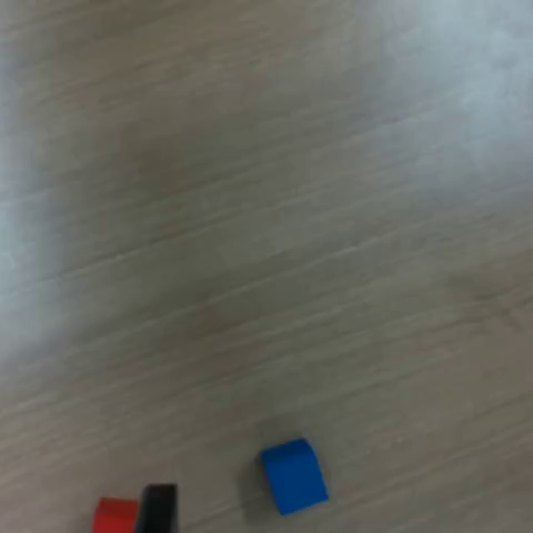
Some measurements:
For a 1 cm opening, is the dark-blue cube @ (291, 465) narrow enough? Write 1 for yes and 0 for no.

0

